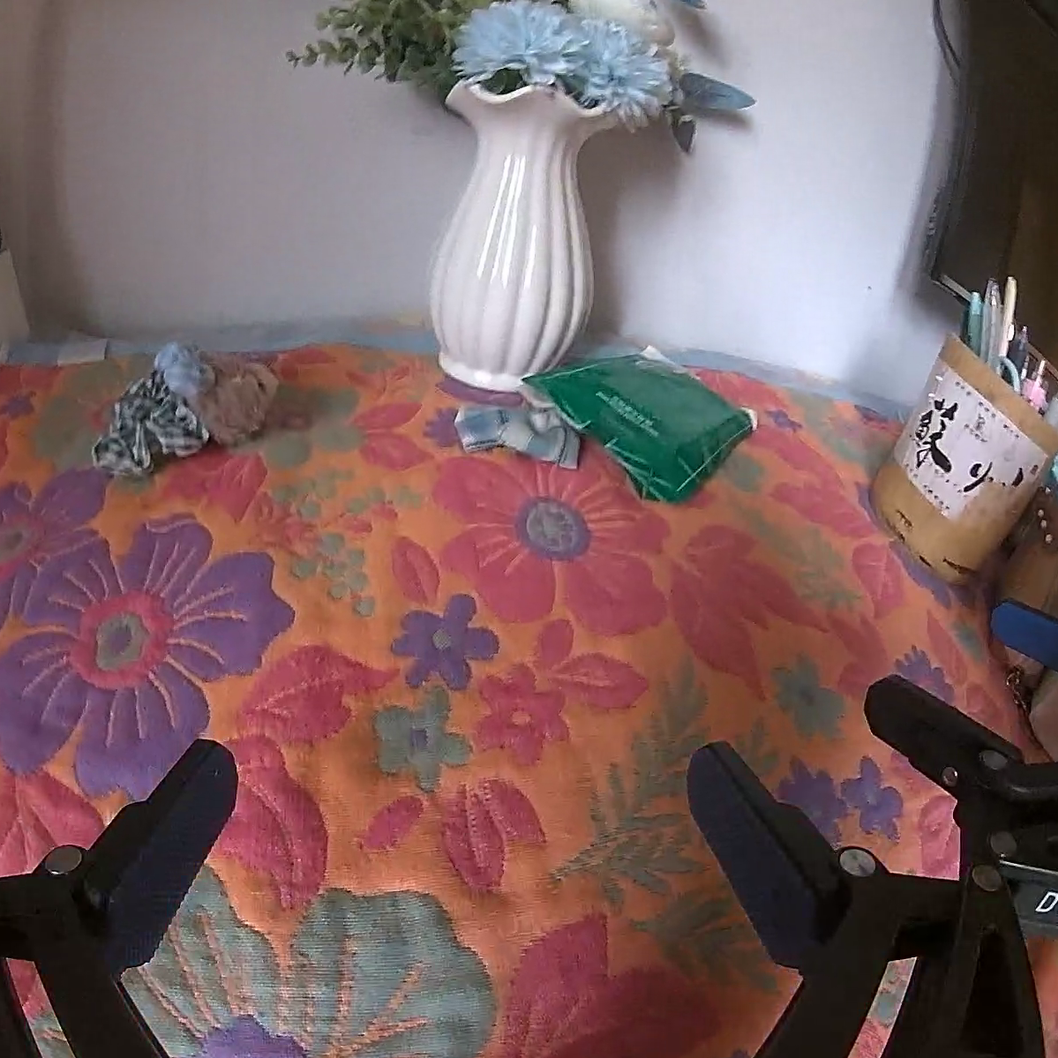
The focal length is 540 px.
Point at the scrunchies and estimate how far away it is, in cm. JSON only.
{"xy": [191, 409], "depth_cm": 20.6}
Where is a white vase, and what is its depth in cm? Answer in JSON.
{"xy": [513, 264], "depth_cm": 22.8}
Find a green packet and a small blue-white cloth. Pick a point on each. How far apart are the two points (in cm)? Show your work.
Green packet: at (649, 419), depth ≈ 24.5 cm
Small blue-white cloth: at (515, 433), depth ≈ 23.0 cm
Difference across the image ≈ 7.0 cm
Depth difference = 24.5 − 23.0 = 1.5 cm
Distance = √(difference across the image² + depth difference²) = √(7.0² + 1.5²) = 7.2 cm
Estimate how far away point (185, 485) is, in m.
0.205
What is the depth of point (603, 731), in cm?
14.9
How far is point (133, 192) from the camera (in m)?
0.253
